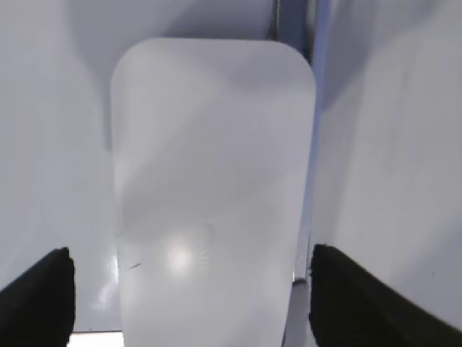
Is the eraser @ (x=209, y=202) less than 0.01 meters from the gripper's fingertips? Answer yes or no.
no
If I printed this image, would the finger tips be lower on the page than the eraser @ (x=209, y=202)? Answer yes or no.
yes
